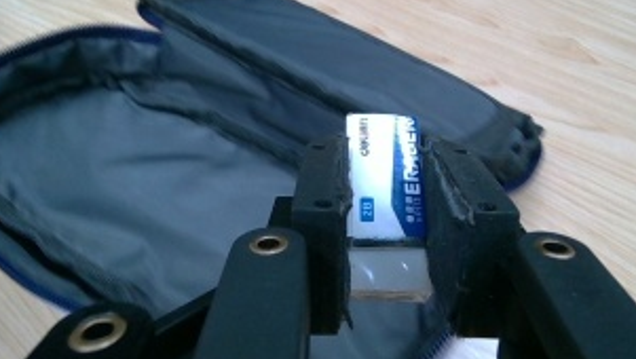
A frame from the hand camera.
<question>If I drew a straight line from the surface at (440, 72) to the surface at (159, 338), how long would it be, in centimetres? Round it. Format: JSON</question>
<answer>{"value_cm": 23}</answer>
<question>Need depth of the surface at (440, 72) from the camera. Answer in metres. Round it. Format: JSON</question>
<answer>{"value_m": 0.25}</answer>
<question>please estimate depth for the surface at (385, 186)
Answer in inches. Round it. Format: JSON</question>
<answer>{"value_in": 4}</answer>
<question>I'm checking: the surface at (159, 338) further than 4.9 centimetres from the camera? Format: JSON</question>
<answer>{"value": true}</answer>
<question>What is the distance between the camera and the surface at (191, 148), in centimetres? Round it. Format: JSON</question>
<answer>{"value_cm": 22}</answer>
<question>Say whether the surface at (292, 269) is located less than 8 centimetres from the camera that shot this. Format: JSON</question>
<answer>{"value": true}</answer>
